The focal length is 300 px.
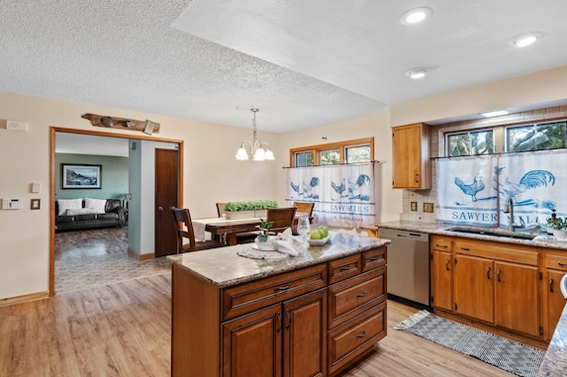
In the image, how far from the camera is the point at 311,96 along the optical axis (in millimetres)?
3655

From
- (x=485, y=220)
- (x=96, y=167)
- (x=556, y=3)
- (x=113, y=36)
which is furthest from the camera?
(x=96, y=167)

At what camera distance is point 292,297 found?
174 centimetres

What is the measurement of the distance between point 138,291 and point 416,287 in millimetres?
3354

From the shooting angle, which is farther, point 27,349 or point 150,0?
point 27,349

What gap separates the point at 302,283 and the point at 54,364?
80.2 inches

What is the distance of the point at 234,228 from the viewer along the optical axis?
3.92 meters

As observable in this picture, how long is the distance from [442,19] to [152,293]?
13.4 feet

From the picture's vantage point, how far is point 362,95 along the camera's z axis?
355 centimetres

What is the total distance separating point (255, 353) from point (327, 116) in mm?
3768

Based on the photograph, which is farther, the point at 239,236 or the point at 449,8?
the point at 239,236

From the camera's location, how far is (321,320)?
1.91 meters

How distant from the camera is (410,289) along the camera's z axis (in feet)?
10.7

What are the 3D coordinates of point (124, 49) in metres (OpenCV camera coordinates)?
(-1.28, -1.12, 2.44)

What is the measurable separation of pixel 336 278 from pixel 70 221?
29.6ft

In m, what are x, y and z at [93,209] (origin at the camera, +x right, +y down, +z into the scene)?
(-5.67, 0.61, 9.20)

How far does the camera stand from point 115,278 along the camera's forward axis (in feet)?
14.6

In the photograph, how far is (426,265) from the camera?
122 inches

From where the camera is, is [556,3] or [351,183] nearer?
[556,3]

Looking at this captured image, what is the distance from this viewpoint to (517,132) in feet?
10.1

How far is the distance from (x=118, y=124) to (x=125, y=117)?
150 mm

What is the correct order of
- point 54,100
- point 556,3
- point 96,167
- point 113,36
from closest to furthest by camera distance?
1. point 556,3
2. point 113,36
3. point 54,100
4. point 96,167

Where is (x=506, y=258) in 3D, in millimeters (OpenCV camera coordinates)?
(1951, 613, 2566)
